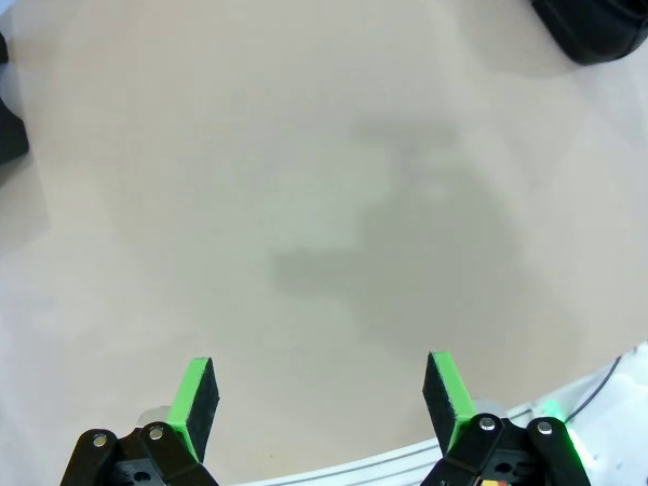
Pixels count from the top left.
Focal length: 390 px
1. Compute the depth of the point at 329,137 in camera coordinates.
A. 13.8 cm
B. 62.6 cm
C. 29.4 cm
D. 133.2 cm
C. 29.4 cm
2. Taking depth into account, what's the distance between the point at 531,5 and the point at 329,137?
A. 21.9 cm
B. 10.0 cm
A. 21.9 cm
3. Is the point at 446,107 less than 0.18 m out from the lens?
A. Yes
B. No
B. No
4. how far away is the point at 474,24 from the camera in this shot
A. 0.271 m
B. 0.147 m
A. 0.271 m
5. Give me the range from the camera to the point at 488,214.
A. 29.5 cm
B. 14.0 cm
A. 29.5 cm
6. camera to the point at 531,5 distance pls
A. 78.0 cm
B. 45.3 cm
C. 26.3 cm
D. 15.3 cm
C. 26.3 cm
